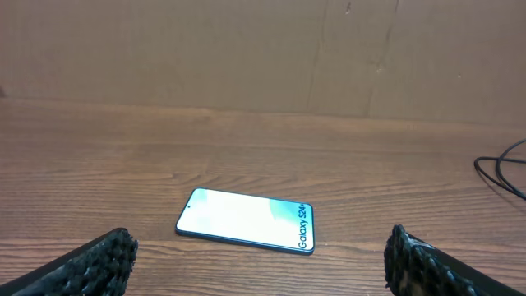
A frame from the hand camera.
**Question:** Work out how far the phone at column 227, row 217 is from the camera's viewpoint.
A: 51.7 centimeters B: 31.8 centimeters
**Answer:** B

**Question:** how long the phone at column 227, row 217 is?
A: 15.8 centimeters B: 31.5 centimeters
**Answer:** A

